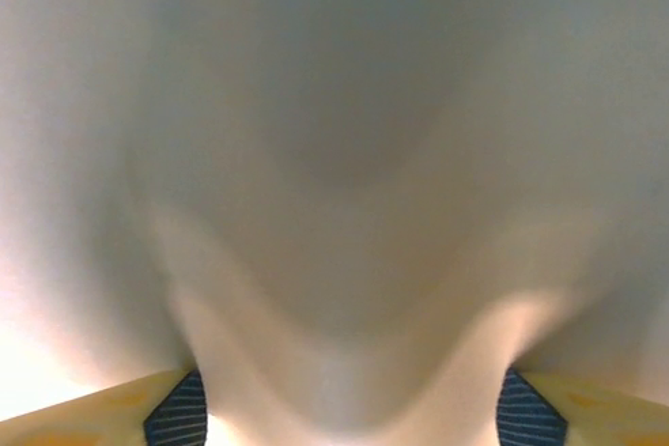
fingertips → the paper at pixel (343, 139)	5.0 centimetres
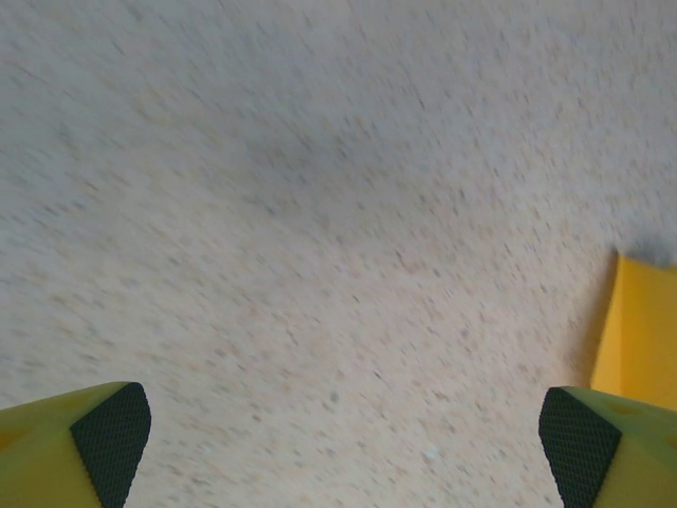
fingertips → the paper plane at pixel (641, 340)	24.6 centimetres
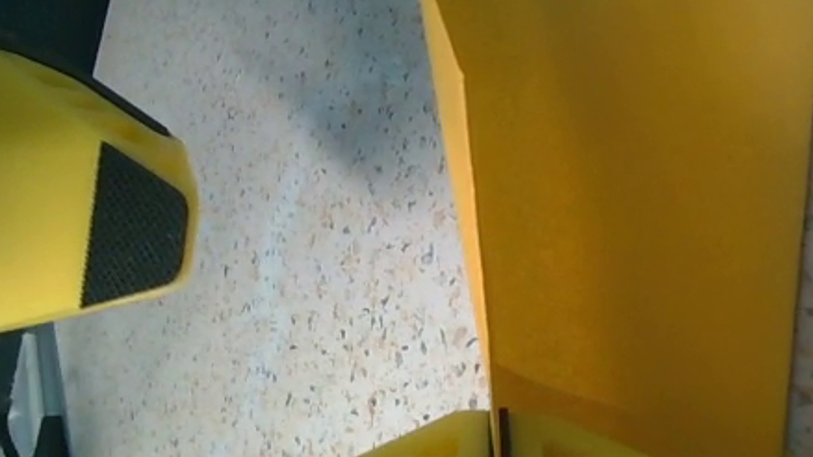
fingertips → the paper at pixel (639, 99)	5.6 centimetres
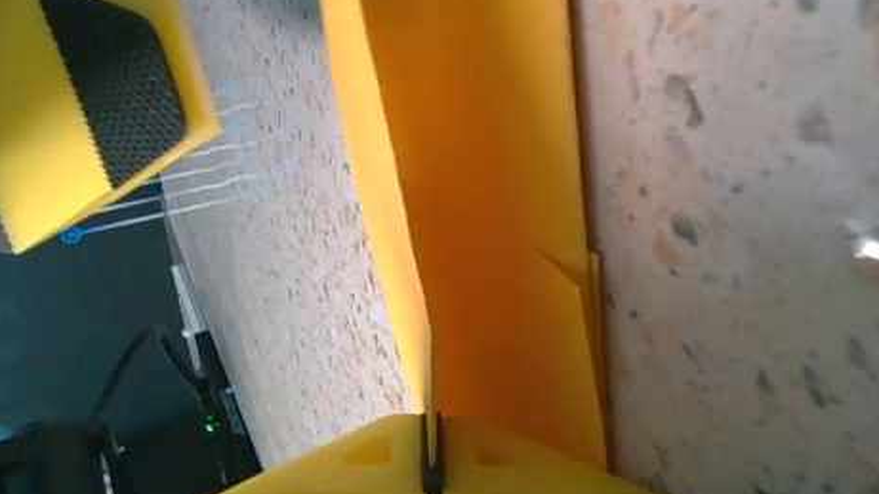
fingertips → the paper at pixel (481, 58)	5.0 centimetres
